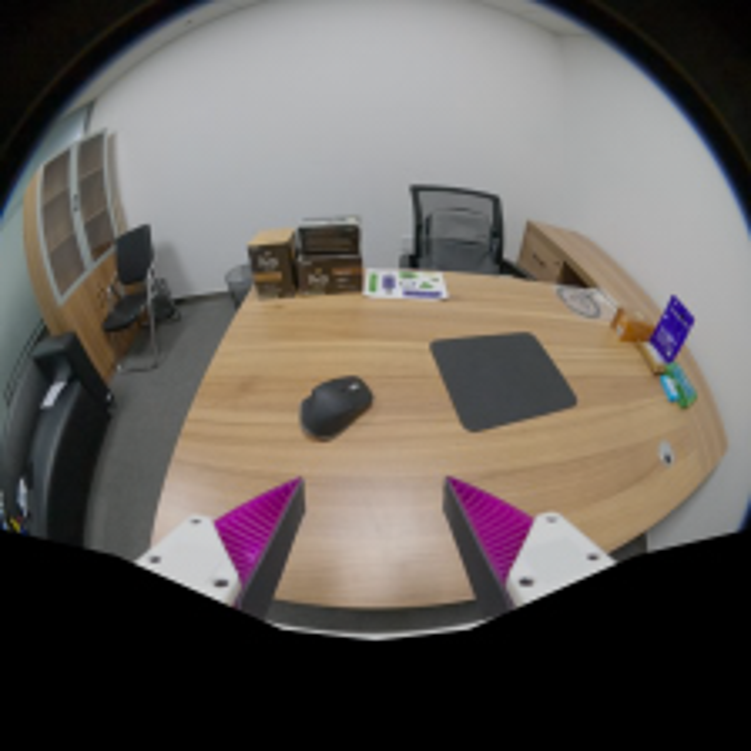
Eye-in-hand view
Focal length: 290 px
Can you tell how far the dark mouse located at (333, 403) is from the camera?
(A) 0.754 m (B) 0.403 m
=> B
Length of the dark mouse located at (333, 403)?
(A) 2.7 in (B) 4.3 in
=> B
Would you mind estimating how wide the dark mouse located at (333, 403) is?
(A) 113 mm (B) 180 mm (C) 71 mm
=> C
